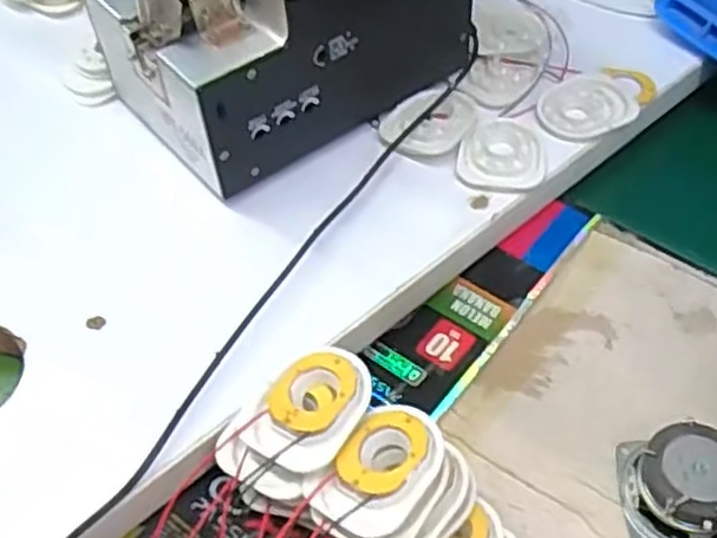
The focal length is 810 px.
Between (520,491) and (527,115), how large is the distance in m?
0.227

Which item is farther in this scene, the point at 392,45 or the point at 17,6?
the point at 17,6

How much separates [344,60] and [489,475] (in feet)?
0.746

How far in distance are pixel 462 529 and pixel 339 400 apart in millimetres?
75

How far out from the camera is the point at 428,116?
18.71 inches

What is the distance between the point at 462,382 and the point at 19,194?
0.285 m

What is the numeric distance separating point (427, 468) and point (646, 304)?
6.77 inches

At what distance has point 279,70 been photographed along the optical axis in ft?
1.356

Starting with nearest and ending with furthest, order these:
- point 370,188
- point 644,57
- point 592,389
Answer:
point 592,389
point 370,188
point 644,57

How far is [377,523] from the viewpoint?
1.037 feet

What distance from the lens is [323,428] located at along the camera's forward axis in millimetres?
341

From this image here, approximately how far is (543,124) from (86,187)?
0.913 ft

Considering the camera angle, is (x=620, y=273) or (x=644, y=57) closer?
(x=620, y=273)

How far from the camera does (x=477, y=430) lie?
1.273ft

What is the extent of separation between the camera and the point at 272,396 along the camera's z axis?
1.153 ft

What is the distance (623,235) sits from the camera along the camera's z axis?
46.0cm

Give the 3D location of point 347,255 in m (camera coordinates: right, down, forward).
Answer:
(-0.005, -0.007, 0.426)

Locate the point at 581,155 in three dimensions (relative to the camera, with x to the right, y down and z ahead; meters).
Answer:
(0.131, -0.066, 0.466)

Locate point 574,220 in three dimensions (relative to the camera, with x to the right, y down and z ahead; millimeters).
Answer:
(127, -28, 467)

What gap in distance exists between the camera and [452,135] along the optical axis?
1.535ft

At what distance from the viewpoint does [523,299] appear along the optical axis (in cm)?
43.4

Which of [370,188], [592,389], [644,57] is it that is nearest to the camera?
[592,389]

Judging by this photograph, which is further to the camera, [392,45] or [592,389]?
[392,45]
